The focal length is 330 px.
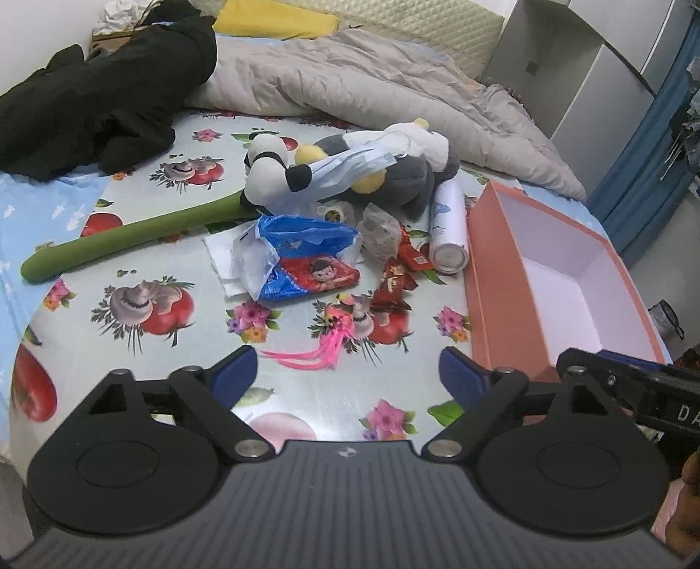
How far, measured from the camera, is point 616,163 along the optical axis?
1.75 metres

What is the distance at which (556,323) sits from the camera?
473mm

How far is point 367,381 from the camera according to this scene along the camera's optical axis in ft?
1.08

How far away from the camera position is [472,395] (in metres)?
0.11

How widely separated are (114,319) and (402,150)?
16.85 inches

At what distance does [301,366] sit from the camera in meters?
0.32

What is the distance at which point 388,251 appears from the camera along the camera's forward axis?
0.41 meters

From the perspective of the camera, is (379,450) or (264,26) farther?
(264,26)

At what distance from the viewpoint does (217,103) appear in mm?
608

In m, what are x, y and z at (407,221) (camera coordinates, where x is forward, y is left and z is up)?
(0.533, -0.097, 0.088)

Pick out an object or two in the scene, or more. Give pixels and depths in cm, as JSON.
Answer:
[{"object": "blue face mask", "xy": [355, 169], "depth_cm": 40.1}, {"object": "pink box", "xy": [499, 280], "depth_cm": 37.8}, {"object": "green plush stem", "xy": [131, 234], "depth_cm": 34.0}, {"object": "grey penguin plush", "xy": [394, 175], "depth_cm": 42.4}, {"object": "panda plush", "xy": [267, 169], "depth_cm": 36.2}, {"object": "blue plastic bag", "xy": [302, 245], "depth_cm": 36.8}]

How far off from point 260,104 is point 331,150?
0.971 ft

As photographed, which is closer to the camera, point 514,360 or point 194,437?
point 194,437

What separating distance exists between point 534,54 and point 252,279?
94.46 inches

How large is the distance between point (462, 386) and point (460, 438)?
58 millimetres

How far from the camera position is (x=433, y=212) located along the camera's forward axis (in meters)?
0.52

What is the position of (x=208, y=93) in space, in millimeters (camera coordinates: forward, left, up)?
(589, 307, 396)

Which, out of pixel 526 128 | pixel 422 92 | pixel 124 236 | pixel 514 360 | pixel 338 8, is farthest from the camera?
pixel 338 8
